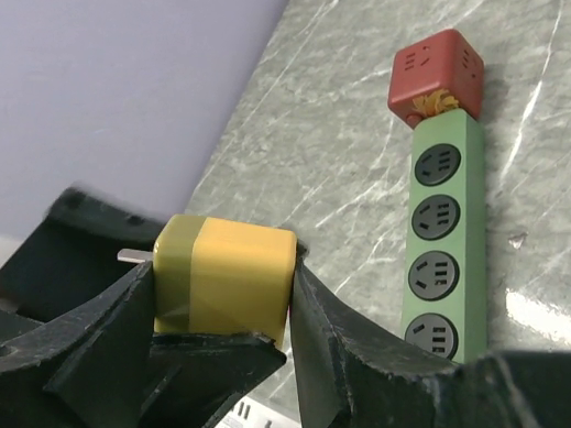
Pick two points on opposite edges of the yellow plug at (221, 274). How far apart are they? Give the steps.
Actual size ~ 3.8 cm
Endpoints: (215, 334), (228, 220)
Size in the image = sqrt((228 - 215)**2 + (334 - 220)**2) = 115 px
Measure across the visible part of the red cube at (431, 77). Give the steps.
Actual size ~ 7.4 cm
Endpoints: (389, 83), (483, 70)
Size in the image = sqrt((483 - 389)**2 + (83 - 70)**2) = 95 px
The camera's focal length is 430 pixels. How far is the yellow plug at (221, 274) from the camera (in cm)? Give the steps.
Depth = focal length * actual size / size in the image = 430 * 3.8 / 115 = 14.2 cm
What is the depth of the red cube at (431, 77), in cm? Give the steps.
Depth = focal length * actual size / size in the image = 430 * 7.4 / 95 = 33.5 cm
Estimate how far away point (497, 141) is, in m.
0.332
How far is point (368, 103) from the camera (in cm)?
46.6
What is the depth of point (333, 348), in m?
0.079
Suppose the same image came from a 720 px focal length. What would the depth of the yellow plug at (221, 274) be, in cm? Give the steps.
Depth = focal length * actual size / size in the image = 720 * 3.8 / 115 = 23.8 cm
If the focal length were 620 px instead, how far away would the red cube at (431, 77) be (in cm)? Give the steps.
Depth = focal length * actual size / size in the image = 620 * 7.4 / 95 = 48.3 cm
